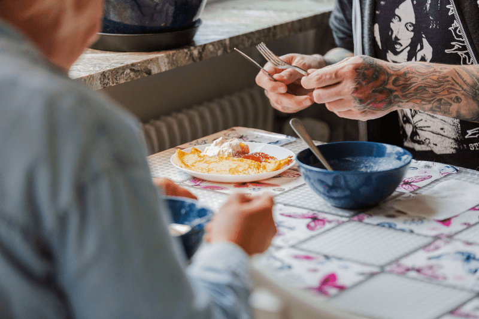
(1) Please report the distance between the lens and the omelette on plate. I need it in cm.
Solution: 132.1
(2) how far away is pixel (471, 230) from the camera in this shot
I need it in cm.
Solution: 108.7
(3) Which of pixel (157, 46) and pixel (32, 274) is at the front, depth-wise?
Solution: pixel (32, 274)
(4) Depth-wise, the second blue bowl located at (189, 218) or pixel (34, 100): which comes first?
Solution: pixel (34, 100)
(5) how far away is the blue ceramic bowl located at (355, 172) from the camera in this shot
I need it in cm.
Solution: 112.5
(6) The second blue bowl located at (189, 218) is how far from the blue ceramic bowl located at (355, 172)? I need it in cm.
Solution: 26.3
